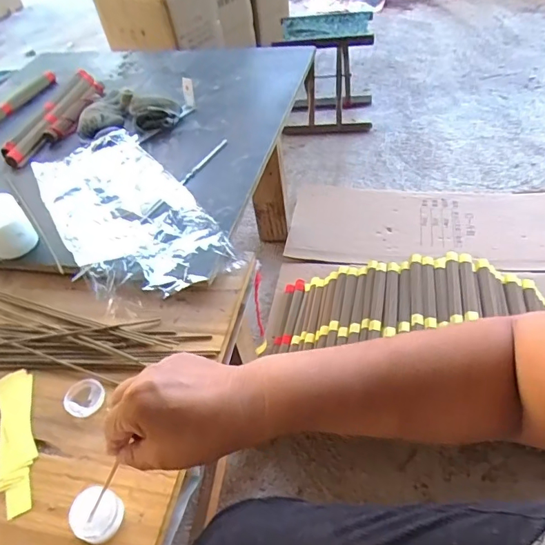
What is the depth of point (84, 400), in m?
0.453
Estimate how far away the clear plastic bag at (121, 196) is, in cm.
64.9
